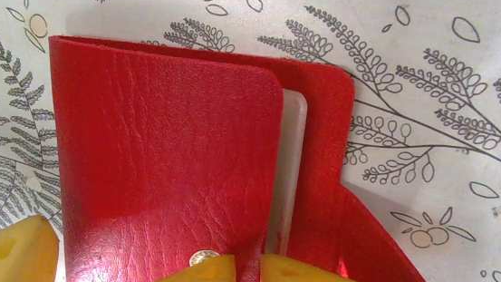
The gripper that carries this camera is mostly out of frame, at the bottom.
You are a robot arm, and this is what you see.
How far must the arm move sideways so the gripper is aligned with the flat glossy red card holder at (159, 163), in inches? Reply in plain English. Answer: The left/right gap between the gripper fingers and the flat glossy red card holder at (159, 163) measures 0.9in left.
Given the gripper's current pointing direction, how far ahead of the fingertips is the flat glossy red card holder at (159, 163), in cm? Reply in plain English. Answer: The forward distance from the fingertips along the gripper's pointing direction to the flat glossy red card holder at (159, 163) is 1.1cm.
